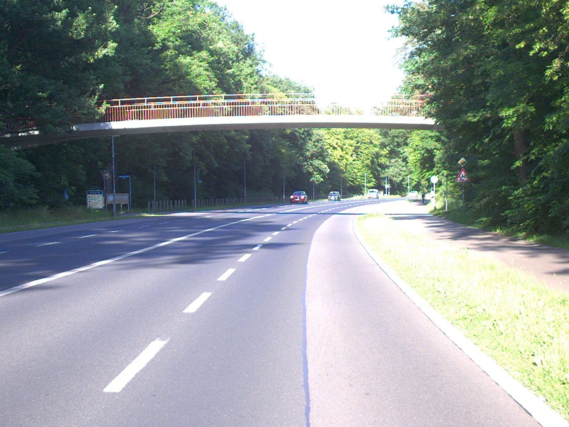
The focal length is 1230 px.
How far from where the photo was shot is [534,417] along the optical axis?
846 centimetres

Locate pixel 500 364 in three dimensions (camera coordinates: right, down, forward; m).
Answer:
(1.92, 1.33, 10.89)

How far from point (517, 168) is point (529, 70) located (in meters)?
9.62

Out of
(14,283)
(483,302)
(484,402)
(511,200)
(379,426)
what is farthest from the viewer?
(511,200)

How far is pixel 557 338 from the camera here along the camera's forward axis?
1201 centimetres

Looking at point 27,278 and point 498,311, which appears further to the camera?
point 27,278

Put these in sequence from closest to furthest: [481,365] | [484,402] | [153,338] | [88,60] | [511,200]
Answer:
[484,402] < [481,365] < [153,338] < [511,200] < [88,60]

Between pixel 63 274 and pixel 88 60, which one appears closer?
pixel 63 274

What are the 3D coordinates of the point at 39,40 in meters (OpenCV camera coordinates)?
(-15.58, -10.92, 78.37)

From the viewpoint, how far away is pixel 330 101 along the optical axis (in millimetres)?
75496

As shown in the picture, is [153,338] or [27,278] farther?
[27,278]

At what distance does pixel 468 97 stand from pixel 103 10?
37991mm

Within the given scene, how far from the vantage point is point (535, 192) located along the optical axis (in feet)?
131

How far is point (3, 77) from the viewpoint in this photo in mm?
67620

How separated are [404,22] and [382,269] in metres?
23.2

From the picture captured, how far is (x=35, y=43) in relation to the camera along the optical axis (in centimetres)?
6756

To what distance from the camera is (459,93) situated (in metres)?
46.4

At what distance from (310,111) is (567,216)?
112 ft

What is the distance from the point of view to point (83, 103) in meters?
68.1

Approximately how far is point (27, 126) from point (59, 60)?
4.28m

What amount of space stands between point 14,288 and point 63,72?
59440mm

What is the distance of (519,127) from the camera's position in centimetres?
3706

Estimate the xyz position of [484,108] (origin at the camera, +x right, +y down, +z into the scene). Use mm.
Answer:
(6910, -3594, 42367)
